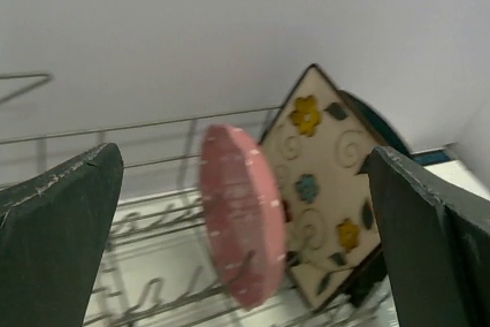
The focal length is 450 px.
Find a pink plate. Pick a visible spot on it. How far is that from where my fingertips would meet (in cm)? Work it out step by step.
Where the fingertips would meet: at (242, 155), depth ≈ 14.9 cm
Pink plate: at (238, 238), depth ≈ 48.8 cm
Forward = object depth − fingertip depth = 48.8 − 14.9 = 33.9 cm
Right of the fingertips ≈ -1.7 cm
Down from the fingertips ≈ 12.8 cm
Distance = √(forward² + right² + down²) = √(33.9² + (-1.7)² + 12.8²) = 36.3 cm
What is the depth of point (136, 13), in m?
0.453
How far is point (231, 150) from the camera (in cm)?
46.8
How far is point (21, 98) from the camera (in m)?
0.460
